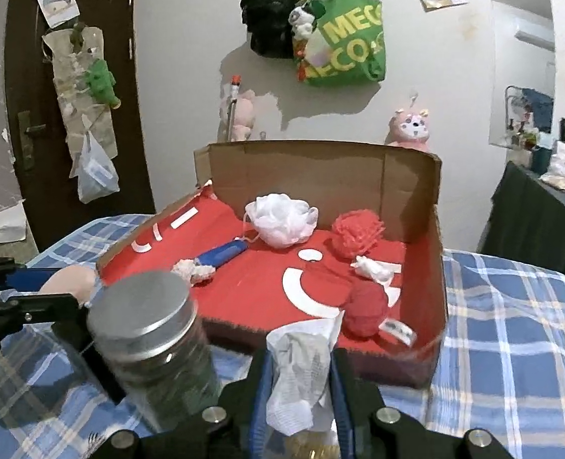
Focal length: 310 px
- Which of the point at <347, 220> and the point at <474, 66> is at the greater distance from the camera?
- the point at <474, 66>
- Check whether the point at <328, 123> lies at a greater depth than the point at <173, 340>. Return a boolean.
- true
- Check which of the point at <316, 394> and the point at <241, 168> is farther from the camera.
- the point at <241, 168>
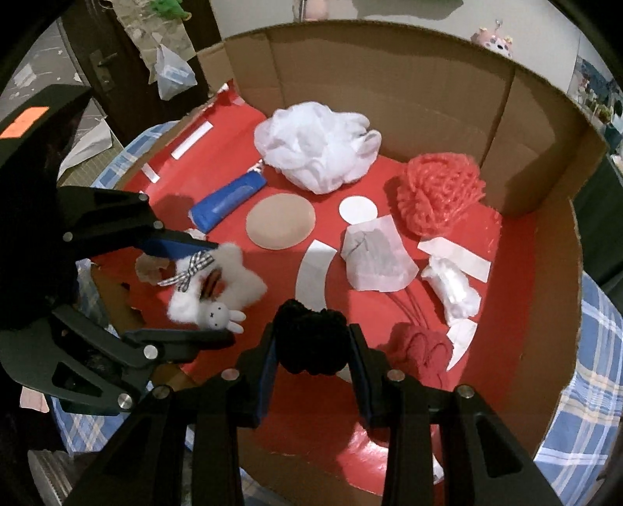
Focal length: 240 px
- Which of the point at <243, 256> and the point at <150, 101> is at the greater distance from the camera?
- the point at <150, 101>
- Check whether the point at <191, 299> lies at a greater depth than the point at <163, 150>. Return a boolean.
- false
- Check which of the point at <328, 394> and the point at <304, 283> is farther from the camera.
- the point at <304, 283>
